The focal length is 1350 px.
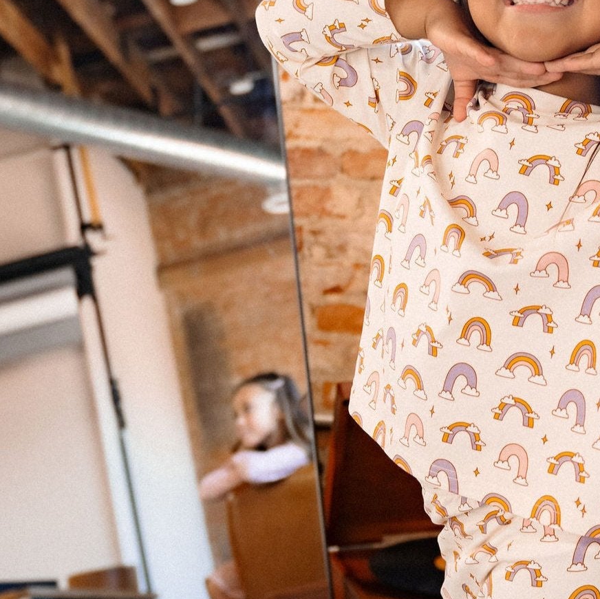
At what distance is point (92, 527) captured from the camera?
234 centimetres

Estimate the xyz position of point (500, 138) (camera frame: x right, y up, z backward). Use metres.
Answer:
(0.19, 0.15, -1.31)

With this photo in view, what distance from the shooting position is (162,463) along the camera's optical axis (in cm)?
240

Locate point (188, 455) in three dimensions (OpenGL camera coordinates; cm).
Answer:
(-20, -28, -241)

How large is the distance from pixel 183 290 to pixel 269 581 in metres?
0.55

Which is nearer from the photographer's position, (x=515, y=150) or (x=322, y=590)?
(x=515, y=150)

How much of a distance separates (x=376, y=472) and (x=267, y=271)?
0.42 m

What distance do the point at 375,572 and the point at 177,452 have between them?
0.41 metres

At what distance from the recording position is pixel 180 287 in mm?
2440

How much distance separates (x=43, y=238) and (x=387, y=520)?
80cm

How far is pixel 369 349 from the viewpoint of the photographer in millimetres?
1410

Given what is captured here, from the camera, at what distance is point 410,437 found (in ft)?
4.34

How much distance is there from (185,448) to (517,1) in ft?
4.38

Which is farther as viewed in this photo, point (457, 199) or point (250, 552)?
point (250, 552)

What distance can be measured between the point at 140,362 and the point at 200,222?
0.28 metres

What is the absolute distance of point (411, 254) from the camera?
135 centimetres

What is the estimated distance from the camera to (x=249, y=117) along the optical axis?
2499 millimetres

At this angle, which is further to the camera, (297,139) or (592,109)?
(297,139)

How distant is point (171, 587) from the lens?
2363mm

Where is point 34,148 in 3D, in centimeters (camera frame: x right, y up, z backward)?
(-46, 26, -241)

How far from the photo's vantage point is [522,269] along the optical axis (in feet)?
4.16
